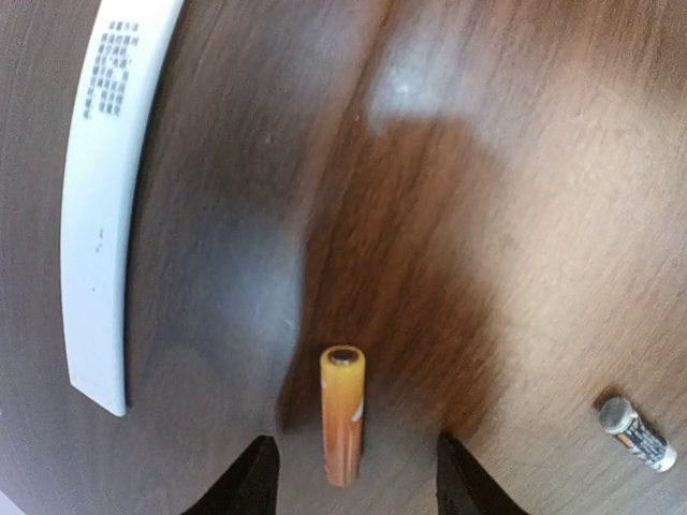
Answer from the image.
Question: depth of the black battery near (637, 430)
(A) 7.2 cm
(B) 12.6 cm
Answer: A

Question: Report the depth value at the orange battery near (344, 424).
(A) 13.2 cm
(B) 8.5 cm
(C) 20.3 cm
Answer: B

Question: Pixel (210, 145) is how far from the camera?
(A) 14.2 cm
(B) 4.0 cm
(C) 7.5 cm
Answer: C

Question: Give me the range from the camera to pixel (554, 160).
(A) 6.5 cm
(B) 4.1 cm
Answer: A

Question: Pixel (503, 182) — depth?
(A) 6.8 cm
(B) 10.9 cm
(C) 28.0 cm
(D) 17.5 cm
Answer: A

